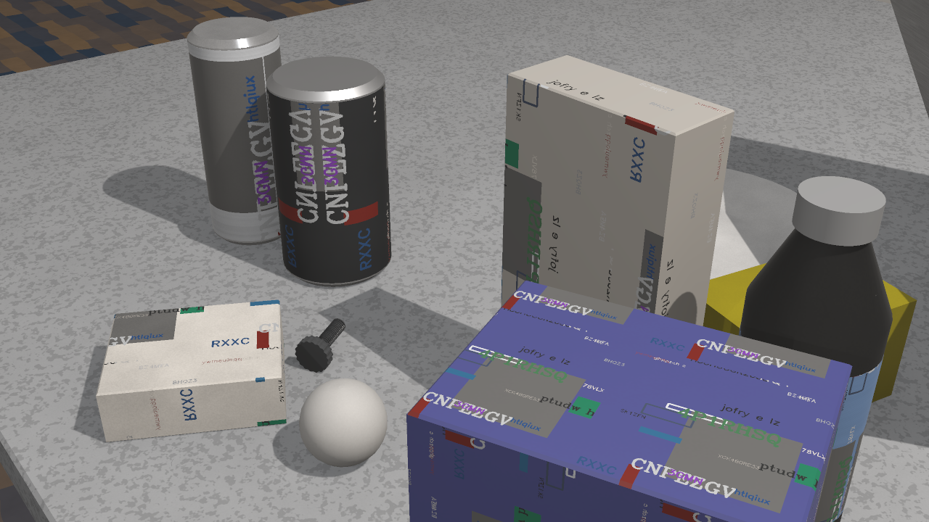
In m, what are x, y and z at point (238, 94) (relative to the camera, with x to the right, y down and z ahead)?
(-0.131, -0.097, 0.586)

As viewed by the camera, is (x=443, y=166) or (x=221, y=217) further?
(x=443, y=166)

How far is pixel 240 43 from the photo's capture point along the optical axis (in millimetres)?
574

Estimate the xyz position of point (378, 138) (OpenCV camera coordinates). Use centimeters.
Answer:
(-4.8, -6.9, 56.5)

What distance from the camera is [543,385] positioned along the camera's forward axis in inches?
9.54

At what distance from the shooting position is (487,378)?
0.803 feet

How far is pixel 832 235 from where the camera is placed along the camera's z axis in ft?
1.159

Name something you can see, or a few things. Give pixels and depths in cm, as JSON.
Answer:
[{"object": "can", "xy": [236, 125], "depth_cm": 59.5}, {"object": "ball", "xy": [342, 422], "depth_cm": 43.8}]

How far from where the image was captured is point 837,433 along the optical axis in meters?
0.382

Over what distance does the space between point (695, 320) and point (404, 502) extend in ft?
0.492

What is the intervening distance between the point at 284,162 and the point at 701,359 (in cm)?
35.9

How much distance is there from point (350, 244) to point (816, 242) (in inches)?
11.51

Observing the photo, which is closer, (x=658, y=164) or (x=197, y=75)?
(x=658, y=164)

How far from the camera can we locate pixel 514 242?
0.463 metres

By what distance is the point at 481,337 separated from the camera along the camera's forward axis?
10.23 inches

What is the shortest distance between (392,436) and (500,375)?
244 mm

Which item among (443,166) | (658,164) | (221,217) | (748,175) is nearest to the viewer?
(658,164)

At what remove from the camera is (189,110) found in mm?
839
